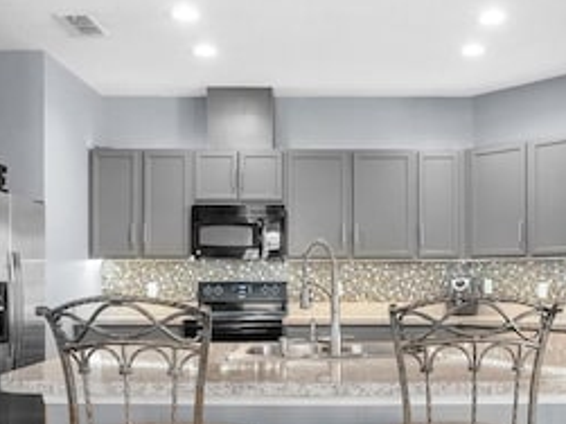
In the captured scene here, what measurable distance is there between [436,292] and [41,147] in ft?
10.2

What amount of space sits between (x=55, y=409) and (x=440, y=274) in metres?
4.16

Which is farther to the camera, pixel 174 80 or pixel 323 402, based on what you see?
pixel 174 80

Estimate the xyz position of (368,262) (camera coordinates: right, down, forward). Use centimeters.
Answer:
(69, 41, 636)

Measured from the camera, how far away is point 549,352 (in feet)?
9.25

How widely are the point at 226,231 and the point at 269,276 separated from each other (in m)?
0.55

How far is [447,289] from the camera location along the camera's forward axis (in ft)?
20.5

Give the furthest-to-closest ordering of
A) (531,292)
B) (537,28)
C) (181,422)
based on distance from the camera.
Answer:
(531,292), (537,28), (181,422)

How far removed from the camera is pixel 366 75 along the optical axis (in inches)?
231

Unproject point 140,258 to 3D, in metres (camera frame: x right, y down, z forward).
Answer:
(-1.09, 0.37, 6.35)

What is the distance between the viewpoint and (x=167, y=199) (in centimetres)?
620

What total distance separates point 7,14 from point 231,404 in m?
3.08

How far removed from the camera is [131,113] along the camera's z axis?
6.63 metres

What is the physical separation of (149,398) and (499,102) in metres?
4.56

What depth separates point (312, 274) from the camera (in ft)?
20.9

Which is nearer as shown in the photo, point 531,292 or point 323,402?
point 323,402

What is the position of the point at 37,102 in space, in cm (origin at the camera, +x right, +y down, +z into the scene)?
(-157, -69, 542)

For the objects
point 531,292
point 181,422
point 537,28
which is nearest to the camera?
point 181,422

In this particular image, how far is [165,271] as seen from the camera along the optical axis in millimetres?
6433

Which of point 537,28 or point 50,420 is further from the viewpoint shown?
point 537,28

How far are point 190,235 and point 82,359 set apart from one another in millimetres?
4100

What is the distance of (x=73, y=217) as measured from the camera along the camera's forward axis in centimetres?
591

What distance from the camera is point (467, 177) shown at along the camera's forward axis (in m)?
6.07
